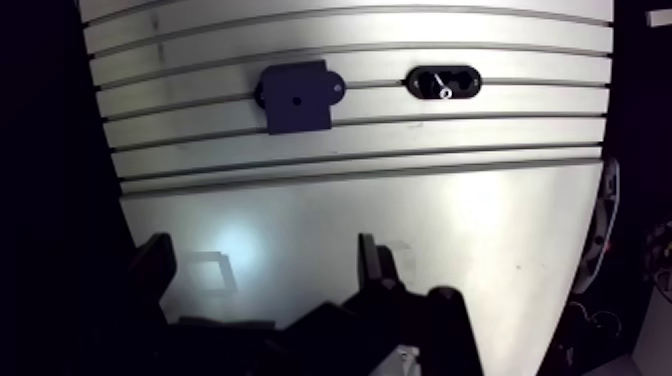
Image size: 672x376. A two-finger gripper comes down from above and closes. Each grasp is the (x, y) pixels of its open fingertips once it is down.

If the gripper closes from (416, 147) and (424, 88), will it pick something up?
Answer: No

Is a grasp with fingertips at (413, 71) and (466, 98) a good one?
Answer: No

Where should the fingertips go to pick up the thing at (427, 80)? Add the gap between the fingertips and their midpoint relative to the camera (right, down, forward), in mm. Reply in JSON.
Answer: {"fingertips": [[448, 111], [450, 56]], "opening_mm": 73, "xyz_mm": [152, -147, 464]}

